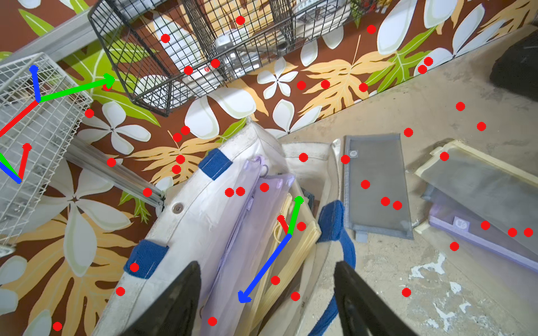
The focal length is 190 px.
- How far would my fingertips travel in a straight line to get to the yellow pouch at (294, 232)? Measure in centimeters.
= 13.2
